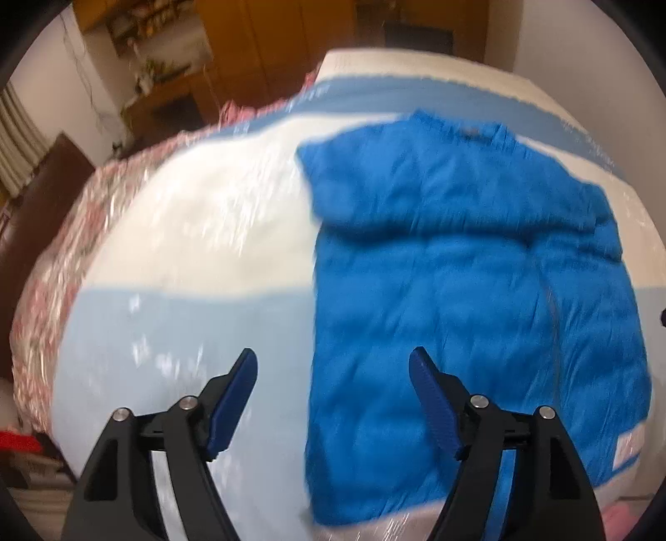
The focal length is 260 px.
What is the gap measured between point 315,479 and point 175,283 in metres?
0.25

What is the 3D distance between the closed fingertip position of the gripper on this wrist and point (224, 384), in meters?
0.06

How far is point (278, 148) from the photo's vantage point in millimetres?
357

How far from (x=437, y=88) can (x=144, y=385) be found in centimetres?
78.9

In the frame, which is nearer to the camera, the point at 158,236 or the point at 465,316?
the point at 465,316

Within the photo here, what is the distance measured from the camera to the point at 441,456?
13.2 centimetres

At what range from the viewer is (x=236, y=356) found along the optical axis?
215 millimetres

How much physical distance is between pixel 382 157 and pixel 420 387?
251mm

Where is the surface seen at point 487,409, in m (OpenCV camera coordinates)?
(0.051, 0.042, 0.066)

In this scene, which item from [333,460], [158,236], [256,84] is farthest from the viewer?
[256,84]

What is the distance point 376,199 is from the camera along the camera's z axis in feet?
0.76

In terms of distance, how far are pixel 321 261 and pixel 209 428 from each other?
18.0 cm

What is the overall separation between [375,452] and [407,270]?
0.14 metres

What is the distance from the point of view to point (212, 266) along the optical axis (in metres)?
0.26

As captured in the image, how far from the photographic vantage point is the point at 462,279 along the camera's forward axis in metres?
0.20

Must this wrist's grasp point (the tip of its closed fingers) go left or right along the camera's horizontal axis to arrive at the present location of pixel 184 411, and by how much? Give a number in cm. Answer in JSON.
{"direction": "left", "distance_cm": 4.8}

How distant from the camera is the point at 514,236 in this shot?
0.22 metres

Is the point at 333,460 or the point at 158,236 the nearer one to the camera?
the point at 333,460

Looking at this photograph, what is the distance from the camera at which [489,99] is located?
1.445 feet

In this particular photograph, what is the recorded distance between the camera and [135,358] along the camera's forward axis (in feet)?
0.70

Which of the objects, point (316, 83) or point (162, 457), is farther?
point (316, 83)

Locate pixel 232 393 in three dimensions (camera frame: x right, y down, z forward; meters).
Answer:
(-0.037, 0.040, 0.082)

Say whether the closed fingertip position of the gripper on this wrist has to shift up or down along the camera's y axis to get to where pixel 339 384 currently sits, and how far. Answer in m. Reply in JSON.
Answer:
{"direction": "down", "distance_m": 0.036}

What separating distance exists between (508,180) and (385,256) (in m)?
0.20

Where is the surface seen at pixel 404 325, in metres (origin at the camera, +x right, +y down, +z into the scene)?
(0.053, 0.033, 0.185)

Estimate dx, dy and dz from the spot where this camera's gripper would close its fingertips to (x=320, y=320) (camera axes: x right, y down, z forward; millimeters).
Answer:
(-10, -5, 67)

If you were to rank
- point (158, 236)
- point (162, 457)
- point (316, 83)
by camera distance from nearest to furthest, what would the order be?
point (162, 457) → point (158, 236) → point (316, 83)
